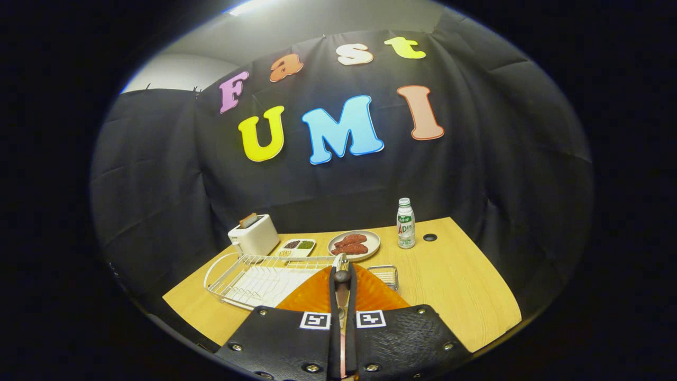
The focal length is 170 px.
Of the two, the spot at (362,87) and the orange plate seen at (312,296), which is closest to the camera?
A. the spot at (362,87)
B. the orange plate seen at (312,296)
B

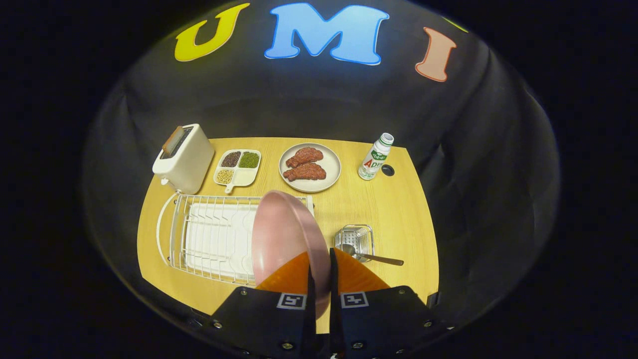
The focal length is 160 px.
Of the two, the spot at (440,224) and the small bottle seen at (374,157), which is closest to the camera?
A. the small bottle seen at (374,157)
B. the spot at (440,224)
A

